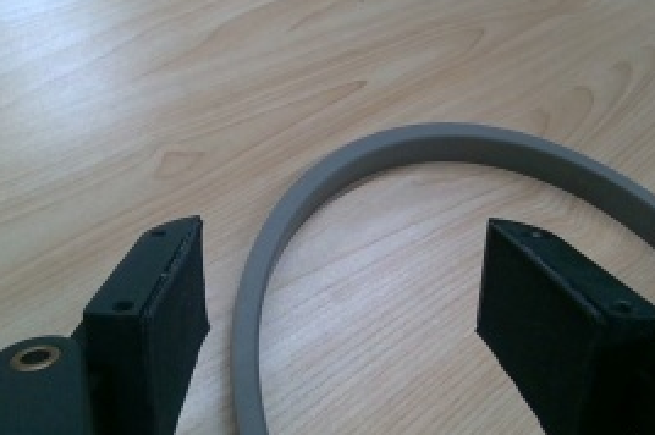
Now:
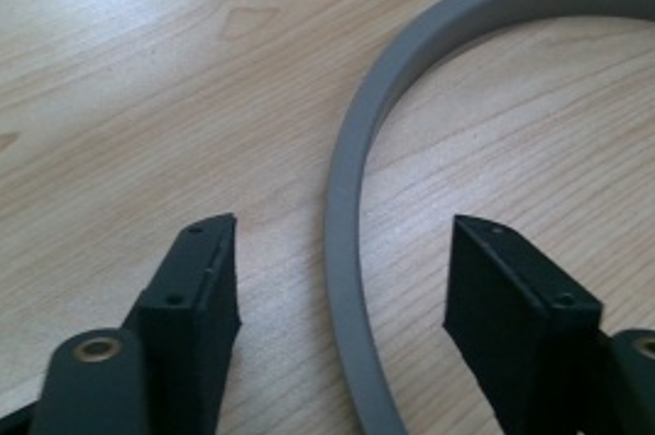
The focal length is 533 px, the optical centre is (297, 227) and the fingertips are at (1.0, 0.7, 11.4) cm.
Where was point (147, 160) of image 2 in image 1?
[92, 280]
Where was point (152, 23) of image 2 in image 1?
[99, 163]
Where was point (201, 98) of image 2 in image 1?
[138, 228]
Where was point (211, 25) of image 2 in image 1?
[148, 166]
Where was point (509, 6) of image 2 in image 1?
[389, 154]
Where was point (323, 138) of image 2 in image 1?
[237, 261]
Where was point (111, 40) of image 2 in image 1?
[64, 177]
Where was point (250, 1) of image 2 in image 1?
[181, 146]
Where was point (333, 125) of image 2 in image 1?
[245, 249]
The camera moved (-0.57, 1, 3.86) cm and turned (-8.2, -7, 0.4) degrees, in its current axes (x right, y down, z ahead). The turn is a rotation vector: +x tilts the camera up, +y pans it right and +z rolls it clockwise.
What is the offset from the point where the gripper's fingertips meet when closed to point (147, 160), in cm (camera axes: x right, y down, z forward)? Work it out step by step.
Match in image 1: (92, 280)
Lens distortion: small
With the camera's turn undone = (92, 280) rotated by (8.2, 7, -0.4) degrees = (165, 204)
Parallax in y = 204 - 160 = 44 px
Pixels from centre = 204 - 227 = -23 px
Depth = (focal length · move down - pixels from centre · move ahead) / parallax = (533 · 1 - (-23) · 3.86) / 44 = (533 - (-88.78)) / 44 = 621.78 / 44 = 14.1 cm
Right of the camera = (x - centre x) · depth / focal length = (147 - 297) · 14.1 / 533 = -4.0 cm
Down from the camera = (y - centre y) · depth / focal length = (160 - 227) · 14.1 / 533 = -1.8 cm
Offset = (right, down, depth) - fingertips = (-4.0, -1.8, 14.1) - (1.0, 0.7, 11.4) = (-5.0, -2.5, 2.7) cm
Between the fingers? no
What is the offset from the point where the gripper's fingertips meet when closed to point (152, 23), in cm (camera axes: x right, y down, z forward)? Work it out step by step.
Match in image 1: (99, 163)
Lens distortion: small
With the camera's turn undone = (99, 163) rotated by (8.2, 7, -0.4) degrees = (165, 89)
Parallax in y = 89 - 23 = 66 px
Pixels from centre = 89 - 227 = -138 px
Depth = (focal length · move down - pixels from centre · move ahead) / parallax = (533 · 1 - (-138) · 3.86) / 66 = (533 - (-532.68)) / 66 = 1065.68 / 66 = 16.1 cm
Right of the camera = (x - centre x) · depth / focal length = (152 - 297) · 16.1 / 533 = -4.4 cm
Down from the camera = (y - centre y) · depth / focal length = (23 - 227) · 16.1 / 533 = -6.2 cm
Offset = (right, down, depth) - fingertips = (-4.4, -6.2, 16.1) - (1.0, 0.7, 11.4) = (-5.4, -6.9, 4.7) cm
Between the fingers? no
